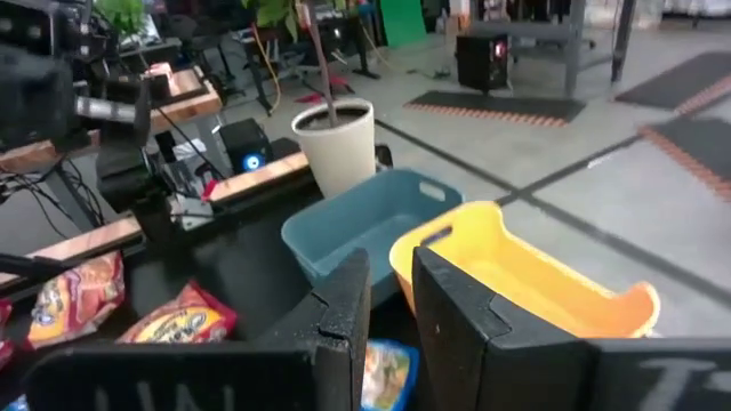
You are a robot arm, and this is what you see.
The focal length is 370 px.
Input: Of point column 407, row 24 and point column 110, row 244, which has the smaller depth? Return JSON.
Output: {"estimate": "point column 110, row 244"}
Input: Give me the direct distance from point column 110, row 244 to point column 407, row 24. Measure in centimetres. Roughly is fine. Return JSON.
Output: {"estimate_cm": 527}
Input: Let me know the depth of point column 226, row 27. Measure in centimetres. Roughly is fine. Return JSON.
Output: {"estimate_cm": 384}
